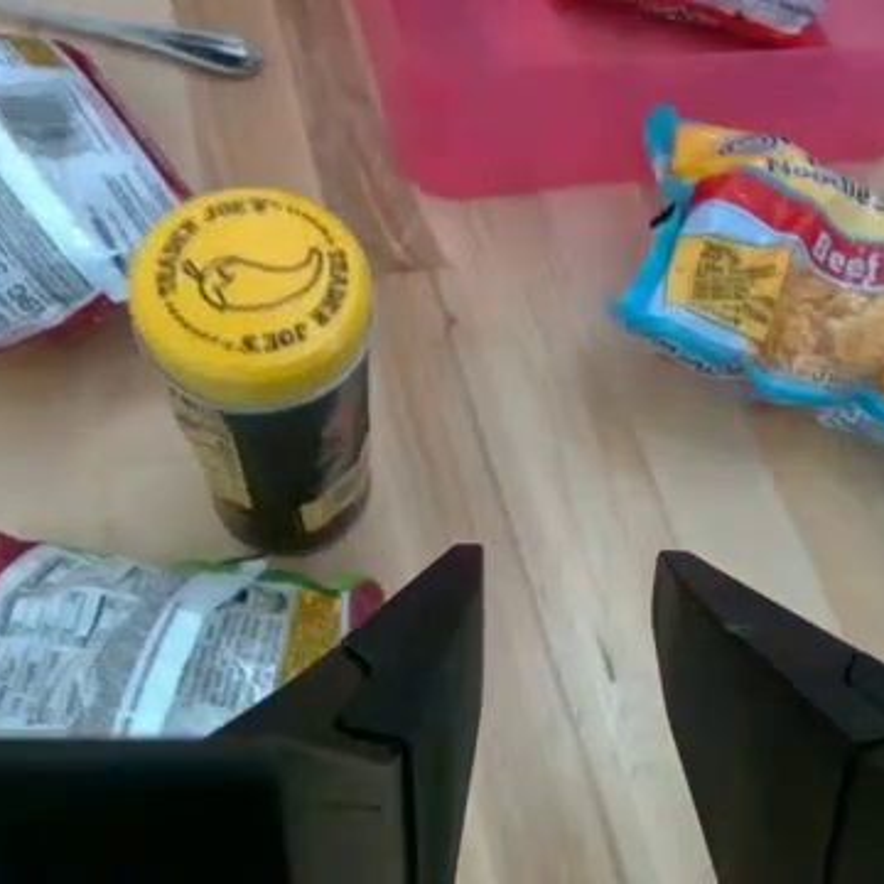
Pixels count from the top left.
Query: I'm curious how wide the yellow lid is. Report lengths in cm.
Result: about 4.7 cm
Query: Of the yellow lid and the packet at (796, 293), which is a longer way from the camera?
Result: the packet
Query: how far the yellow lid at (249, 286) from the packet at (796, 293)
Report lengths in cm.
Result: about 18.4 cm
